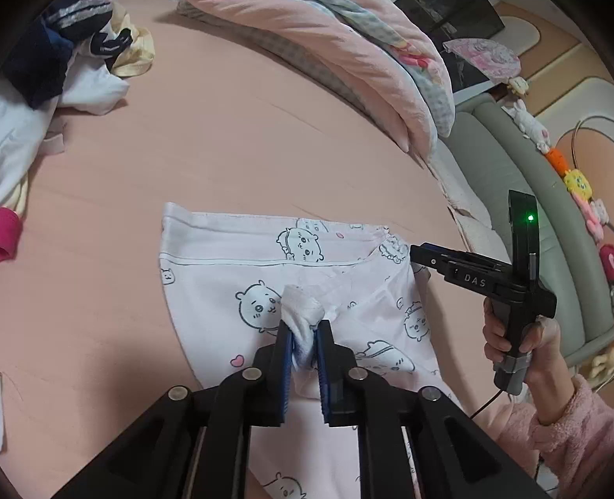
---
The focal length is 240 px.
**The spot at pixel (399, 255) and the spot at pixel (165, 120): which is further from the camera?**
The spot at pixel (399, 255).

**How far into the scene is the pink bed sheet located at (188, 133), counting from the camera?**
20.5 centimetres.

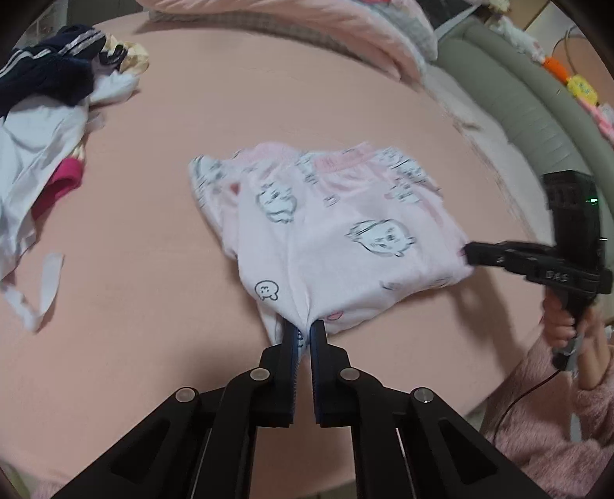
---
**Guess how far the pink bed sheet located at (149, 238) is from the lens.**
15.0 centimetres.

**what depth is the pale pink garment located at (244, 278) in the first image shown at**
15.6 centimetres.

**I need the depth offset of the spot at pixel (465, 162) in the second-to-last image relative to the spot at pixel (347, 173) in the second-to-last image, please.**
77.9 centimetres.

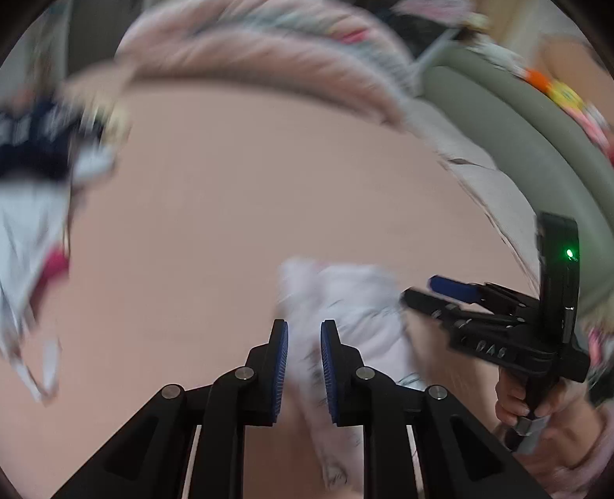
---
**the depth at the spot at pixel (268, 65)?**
48.8 centimetres.

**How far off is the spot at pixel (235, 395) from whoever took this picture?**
6.6 centimetres.

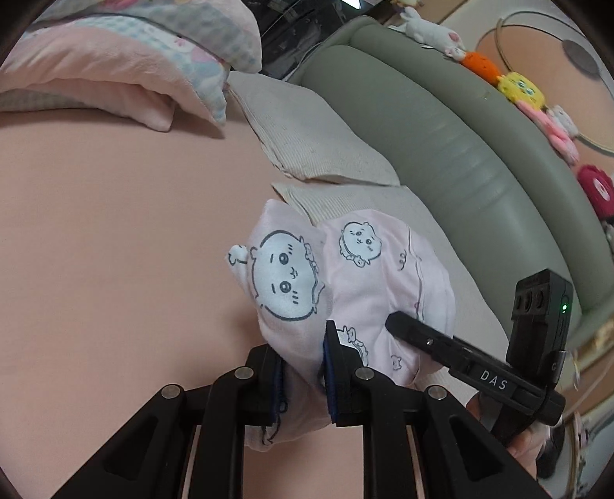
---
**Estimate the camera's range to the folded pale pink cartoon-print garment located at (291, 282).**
9.2 centimetres.

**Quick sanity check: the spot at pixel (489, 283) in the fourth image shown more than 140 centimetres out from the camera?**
No.

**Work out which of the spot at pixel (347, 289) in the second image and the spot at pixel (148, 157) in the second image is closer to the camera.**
The spot at pixel (347, 289) in the second image.

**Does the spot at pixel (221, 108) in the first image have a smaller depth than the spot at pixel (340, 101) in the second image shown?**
Yes.

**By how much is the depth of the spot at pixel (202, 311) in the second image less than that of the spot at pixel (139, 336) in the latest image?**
3.2 centimetres.

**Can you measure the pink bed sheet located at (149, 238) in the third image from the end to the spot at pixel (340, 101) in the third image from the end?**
34.0 centimetres.

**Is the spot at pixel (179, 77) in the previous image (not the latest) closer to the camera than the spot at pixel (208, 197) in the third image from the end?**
No.

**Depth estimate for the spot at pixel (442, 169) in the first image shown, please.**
86.7 centimetres.

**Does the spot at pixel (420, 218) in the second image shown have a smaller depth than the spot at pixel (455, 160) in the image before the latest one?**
Yes.

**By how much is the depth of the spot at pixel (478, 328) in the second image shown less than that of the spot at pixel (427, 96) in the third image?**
92.2 centimetres.

